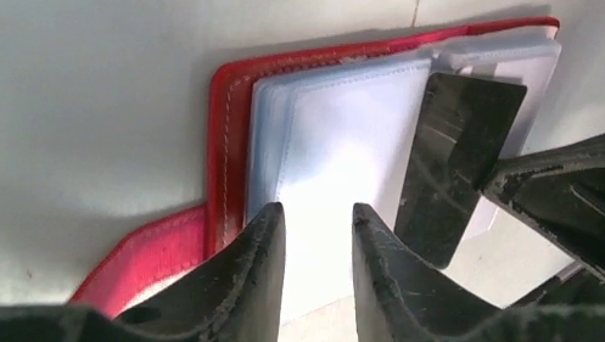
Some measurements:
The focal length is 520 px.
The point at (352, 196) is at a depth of 17.3 cm.
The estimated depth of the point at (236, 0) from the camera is 11.9 cm.
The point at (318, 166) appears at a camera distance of 15.7 cm.
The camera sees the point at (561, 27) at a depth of 22.7 cm.
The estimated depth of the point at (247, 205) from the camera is 14.7 cm.
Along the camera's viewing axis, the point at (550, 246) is 40.1 cm out.
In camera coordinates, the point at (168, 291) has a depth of 8.8 cm.
